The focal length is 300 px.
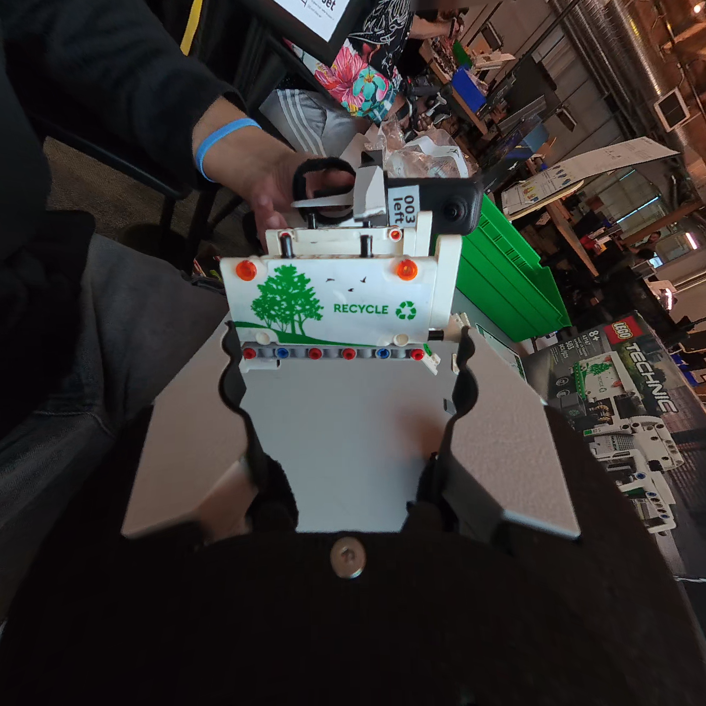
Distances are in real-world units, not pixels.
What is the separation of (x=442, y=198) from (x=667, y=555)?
0.473 m

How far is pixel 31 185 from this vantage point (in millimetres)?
206

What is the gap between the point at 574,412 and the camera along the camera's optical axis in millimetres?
485

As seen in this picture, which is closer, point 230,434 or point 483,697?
point 483,697

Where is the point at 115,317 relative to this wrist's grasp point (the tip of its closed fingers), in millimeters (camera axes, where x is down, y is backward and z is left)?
(-22, -158, 248)

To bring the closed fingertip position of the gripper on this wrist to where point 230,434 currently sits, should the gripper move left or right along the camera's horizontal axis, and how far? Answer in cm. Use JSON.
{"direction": "left", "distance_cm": 3.1}

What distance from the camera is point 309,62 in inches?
29.24

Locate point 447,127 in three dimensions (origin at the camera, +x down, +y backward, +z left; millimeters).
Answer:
(-2724, -3577, -1139)

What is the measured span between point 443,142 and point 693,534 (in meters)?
0.677

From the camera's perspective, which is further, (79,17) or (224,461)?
(79,17)

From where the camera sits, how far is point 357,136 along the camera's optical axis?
1.987ft

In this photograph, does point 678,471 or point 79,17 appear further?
point 678,471

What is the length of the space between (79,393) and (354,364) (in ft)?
0.840

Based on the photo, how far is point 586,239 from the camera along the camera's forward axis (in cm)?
494.2

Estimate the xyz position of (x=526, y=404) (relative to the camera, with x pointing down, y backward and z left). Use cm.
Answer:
(1.5, -8.6, -5.0)

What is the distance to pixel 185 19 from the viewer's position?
0.791 metres

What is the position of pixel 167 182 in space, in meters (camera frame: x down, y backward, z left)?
(-0.178, -0.309, 0.193)

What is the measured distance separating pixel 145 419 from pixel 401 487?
24.2 cm

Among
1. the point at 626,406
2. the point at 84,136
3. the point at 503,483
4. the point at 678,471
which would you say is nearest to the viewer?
the point at 503,483

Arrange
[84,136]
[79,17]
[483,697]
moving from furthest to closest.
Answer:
[84,136] → [79,17] → [483,697]

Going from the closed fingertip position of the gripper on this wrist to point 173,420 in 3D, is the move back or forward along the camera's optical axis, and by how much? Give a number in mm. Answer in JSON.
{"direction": "back", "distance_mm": 72}

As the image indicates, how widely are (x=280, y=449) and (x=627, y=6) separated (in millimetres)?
8356

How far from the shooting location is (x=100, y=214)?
935mm

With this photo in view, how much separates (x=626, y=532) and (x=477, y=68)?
11.277ft

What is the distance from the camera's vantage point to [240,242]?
1.256 metres

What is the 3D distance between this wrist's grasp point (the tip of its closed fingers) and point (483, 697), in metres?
0.130

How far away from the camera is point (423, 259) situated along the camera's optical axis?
12.0cm
